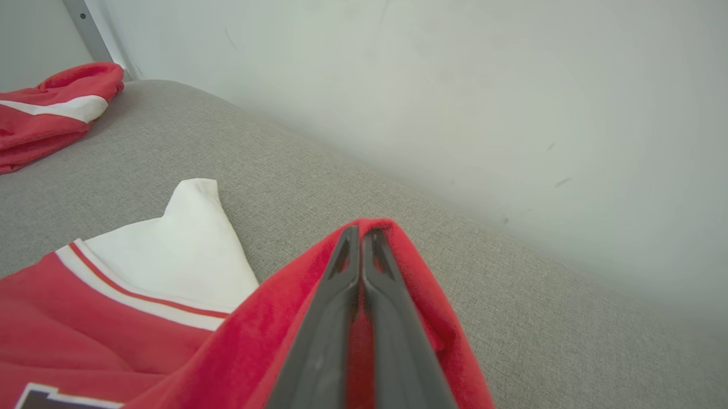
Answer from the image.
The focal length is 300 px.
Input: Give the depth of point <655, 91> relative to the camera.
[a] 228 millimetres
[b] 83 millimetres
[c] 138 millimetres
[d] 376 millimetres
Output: [a] 228 millimetres
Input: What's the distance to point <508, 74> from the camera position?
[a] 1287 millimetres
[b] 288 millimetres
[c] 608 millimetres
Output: [b] 288 millimetres
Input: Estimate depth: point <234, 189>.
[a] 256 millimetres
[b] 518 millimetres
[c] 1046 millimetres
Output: [a] 256 millimetres
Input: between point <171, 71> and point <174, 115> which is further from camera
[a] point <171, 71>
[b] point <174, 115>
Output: [a] point <171, 71>
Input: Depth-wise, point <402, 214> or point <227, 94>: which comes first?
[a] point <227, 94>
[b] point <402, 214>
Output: [b] point <402, 214>
